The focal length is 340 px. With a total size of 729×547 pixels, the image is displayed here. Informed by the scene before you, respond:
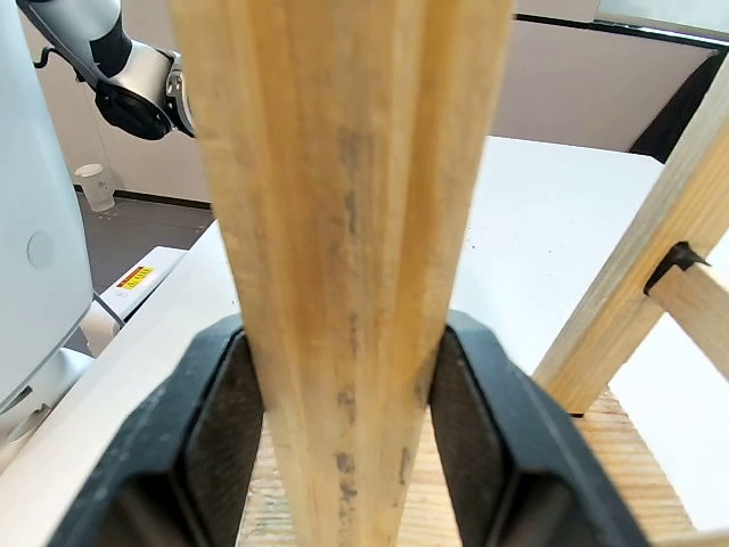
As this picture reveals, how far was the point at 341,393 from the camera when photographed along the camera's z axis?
7.7cm

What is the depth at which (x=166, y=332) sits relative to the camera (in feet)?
0.900

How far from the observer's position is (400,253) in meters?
0.062

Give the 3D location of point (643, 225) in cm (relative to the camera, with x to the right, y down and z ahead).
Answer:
(13.0, -3.1, 15.8)

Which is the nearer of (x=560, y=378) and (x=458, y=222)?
(x=458, y=222)

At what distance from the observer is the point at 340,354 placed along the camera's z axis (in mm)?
71

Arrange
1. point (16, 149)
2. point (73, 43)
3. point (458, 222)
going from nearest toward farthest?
point (458, 222) → point (16, 149) → point (73, 43)

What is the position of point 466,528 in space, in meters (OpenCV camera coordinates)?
(0.021, 0.046, 0.068)

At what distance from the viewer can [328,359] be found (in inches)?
2.84

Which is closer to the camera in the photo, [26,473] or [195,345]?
[195,345]

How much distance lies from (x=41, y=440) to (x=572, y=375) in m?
0.317

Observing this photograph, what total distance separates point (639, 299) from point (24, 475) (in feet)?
1.115

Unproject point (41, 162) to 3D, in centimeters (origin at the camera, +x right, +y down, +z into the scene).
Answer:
(-18.5, -7.6, 19.9)

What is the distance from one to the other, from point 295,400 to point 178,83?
1.417 feet

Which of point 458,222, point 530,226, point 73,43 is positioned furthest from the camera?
point 530,226

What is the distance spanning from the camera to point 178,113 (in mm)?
389

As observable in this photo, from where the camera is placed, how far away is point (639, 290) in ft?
0.534

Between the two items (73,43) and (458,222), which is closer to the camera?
(458,222)

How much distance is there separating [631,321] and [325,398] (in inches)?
6.82

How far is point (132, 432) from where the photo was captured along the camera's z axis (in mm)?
57

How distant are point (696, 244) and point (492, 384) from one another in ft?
0.509

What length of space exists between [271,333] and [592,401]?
217 mm

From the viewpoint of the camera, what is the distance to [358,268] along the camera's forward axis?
6.1cm
